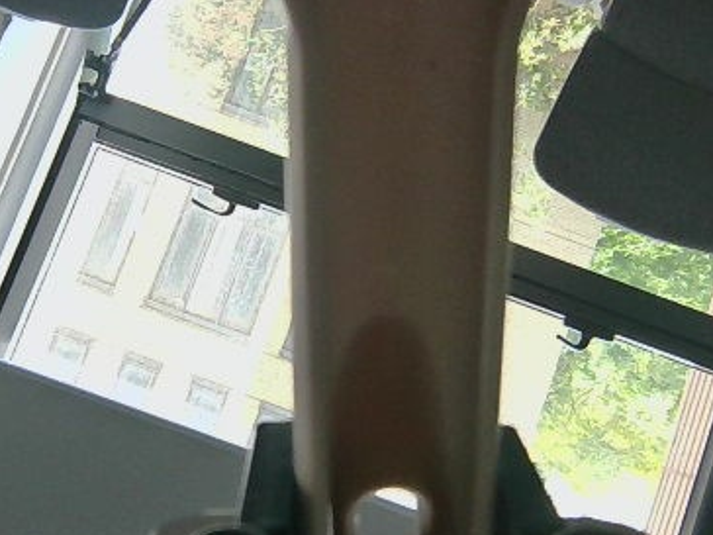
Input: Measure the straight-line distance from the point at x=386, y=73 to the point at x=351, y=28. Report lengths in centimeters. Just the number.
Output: 0.7
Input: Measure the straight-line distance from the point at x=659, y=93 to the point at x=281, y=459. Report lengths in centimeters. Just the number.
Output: 145.0
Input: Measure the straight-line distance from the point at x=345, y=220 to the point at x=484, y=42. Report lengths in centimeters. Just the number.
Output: 2.9
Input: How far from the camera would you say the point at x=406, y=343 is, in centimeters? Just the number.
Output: 12.2
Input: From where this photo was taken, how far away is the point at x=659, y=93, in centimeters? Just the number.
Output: 146.1
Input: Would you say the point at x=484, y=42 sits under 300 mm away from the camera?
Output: yes
